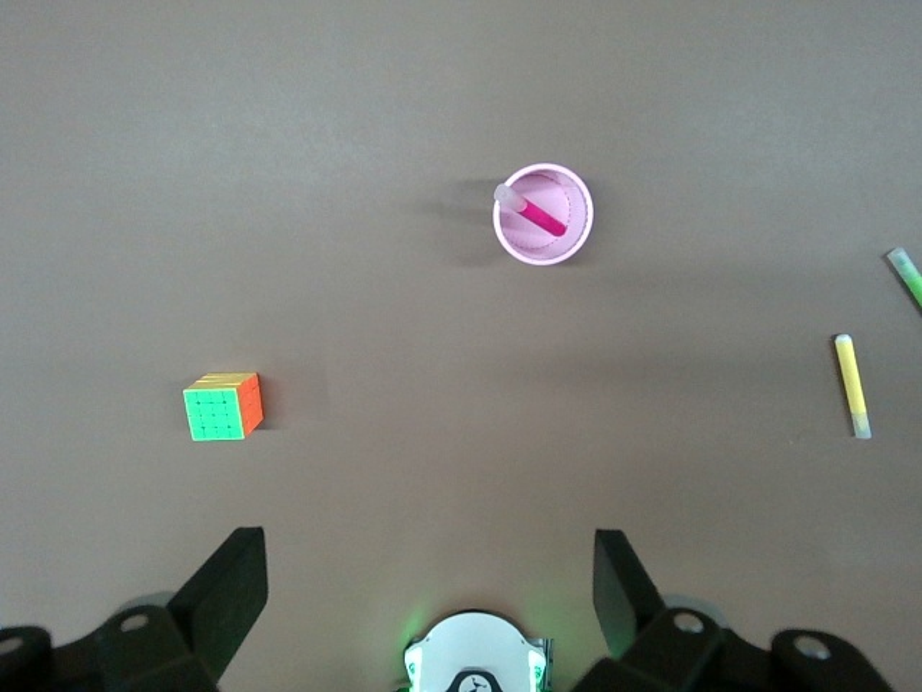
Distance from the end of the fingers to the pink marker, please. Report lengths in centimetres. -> I'd put it at 39.4 cm.
